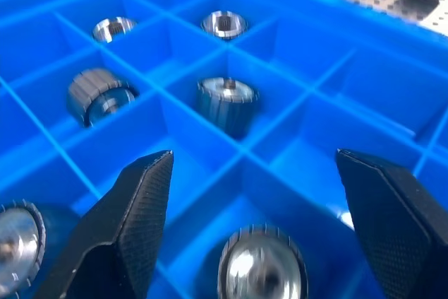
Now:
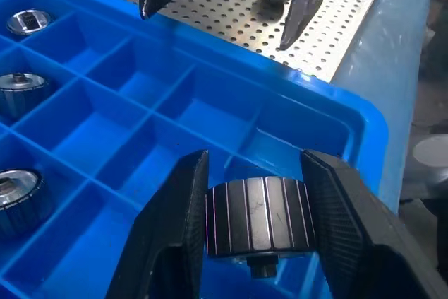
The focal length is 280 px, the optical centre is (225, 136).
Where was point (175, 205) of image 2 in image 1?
on the gripper
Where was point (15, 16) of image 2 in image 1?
[211, 15]
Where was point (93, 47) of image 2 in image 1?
[286, 58]
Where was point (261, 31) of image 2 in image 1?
out of view
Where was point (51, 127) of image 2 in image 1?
[264, 149]
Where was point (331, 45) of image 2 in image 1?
out of view
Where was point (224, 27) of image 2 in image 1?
hidden
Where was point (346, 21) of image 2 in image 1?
out of view
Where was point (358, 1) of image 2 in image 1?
out of view
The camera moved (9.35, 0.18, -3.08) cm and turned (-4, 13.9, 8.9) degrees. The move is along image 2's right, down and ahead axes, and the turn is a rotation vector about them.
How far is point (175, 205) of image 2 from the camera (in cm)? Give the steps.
Same point in image 1: it moves with the camera, so can't triangulate
Estimated depth ≈ 6.7 cm
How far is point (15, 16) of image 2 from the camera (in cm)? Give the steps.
Same point in image 1: (211, 15)
Lens distortion: too large to triangulate
Estimated depth ≈ 20.9 cm
